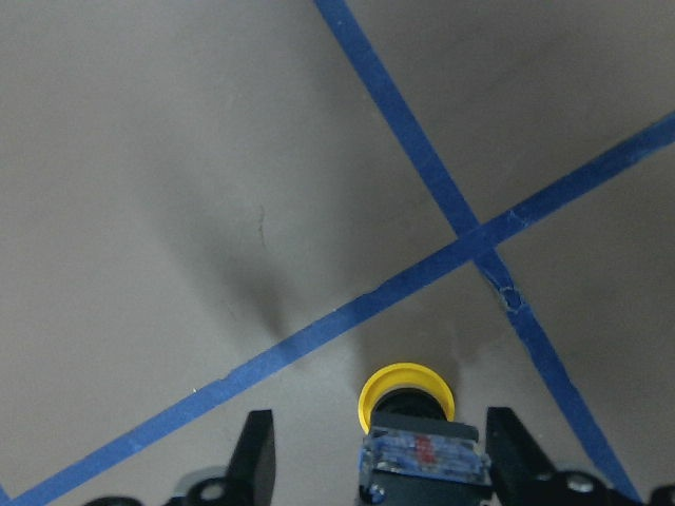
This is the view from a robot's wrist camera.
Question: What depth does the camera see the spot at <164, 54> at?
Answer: 193 mm

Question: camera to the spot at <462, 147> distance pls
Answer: 191 mm

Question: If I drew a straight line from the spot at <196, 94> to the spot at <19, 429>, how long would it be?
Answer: 168 mm

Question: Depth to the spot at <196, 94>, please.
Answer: 194 mm

